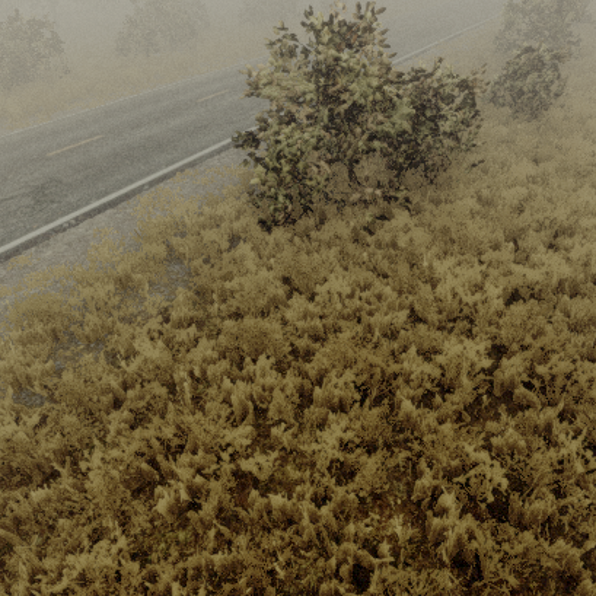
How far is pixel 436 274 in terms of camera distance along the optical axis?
6.72 m

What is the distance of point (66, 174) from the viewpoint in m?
11.3

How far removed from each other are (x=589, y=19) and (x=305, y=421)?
30.3m

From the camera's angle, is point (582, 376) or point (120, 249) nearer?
point (582, 376)

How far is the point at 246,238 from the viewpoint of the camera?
826 centimetres

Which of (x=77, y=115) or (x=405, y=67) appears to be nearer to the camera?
(x=77, y=115)

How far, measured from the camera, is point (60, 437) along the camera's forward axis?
520 centimetres

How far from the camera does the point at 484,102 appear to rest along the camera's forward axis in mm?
13741

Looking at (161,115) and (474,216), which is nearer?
(474,216)

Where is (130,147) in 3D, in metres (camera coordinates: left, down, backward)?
(4.55, -4.11, -12.65)

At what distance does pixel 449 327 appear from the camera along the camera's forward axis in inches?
258

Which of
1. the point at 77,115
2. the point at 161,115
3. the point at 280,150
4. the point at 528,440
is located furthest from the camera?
the point at 77,115

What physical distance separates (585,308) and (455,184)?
3.92 m

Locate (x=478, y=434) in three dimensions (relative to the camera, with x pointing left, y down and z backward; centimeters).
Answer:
(-185, 139, -478)

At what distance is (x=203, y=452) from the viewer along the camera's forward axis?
488 centimetres

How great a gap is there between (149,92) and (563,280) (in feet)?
56.6

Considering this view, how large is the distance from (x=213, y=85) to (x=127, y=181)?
31.1 feet

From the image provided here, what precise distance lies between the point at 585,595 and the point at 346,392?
267 centimetres

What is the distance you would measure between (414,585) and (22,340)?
570cm

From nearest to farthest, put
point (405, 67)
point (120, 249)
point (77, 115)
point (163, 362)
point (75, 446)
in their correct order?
point (75, 446) < point (163, 362) < point (120, 249) < point (77, 115) < point (405, 67)

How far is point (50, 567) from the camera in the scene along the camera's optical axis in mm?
4092

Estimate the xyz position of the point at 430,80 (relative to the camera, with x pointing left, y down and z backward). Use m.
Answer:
(-2.68, -4.38, -9.08)
